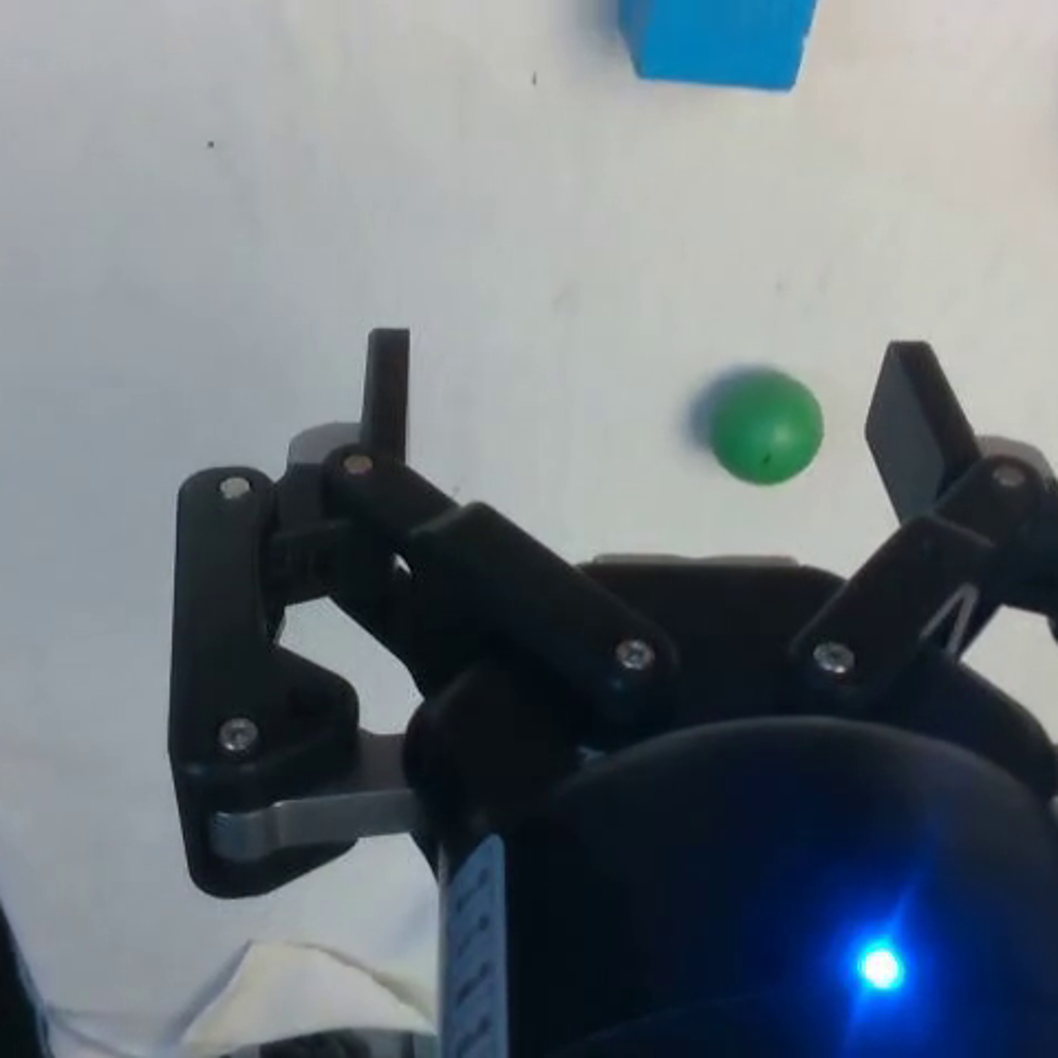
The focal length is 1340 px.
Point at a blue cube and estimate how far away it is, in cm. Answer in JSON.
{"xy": [706, 42], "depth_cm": 39.2}
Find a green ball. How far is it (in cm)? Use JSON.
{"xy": [765, 430], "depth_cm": 50.7}
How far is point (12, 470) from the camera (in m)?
0.557
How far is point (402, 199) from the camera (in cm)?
48.1
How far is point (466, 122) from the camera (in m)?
0.463
